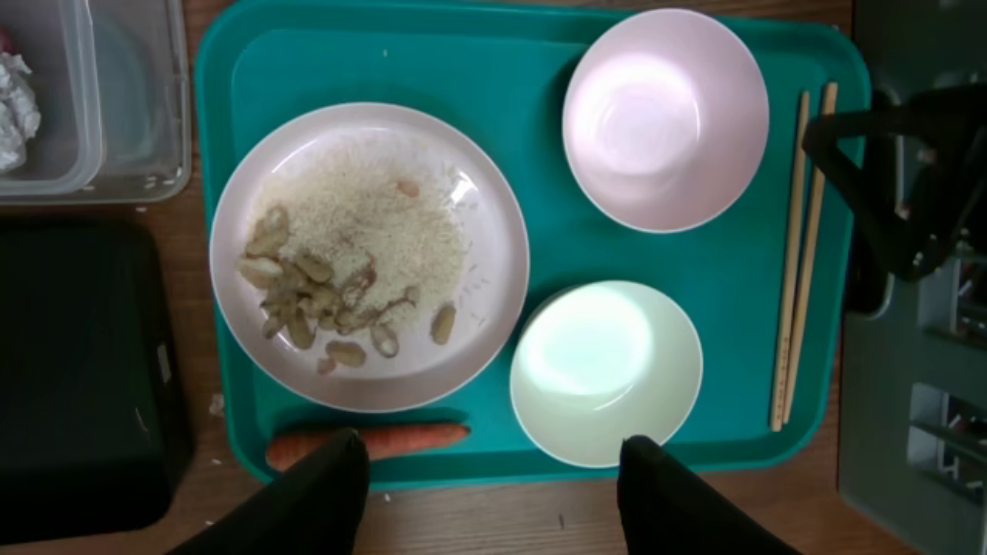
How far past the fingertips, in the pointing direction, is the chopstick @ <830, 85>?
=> approximately 10.9 inches
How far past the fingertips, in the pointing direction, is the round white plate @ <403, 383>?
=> approximately 7.5 inches
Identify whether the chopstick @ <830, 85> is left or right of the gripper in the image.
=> right
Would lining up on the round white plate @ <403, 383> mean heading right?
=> no
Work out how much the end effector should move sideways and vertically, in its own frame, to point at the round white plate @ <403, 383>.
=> left: 2.3 inches; down: 5.2 inches
